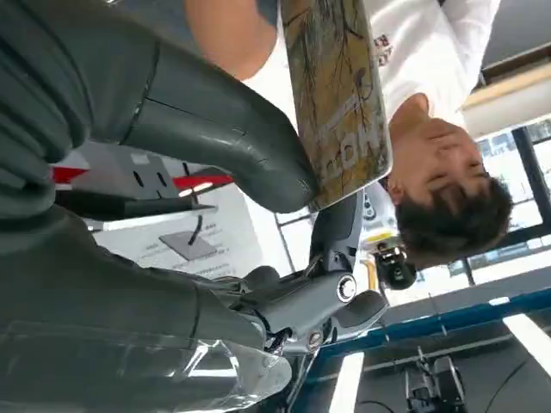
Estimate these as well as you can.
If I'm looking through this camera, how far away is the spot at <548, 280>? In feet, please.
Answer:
11
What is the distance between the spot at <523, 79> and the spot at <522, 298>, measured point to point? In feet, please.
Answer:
8
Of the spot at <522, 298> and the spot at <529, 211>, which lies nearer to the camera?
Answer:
spot at <522, 298>
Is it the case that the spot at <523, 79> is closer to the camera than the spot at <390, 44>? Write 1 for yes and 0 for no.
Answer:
0
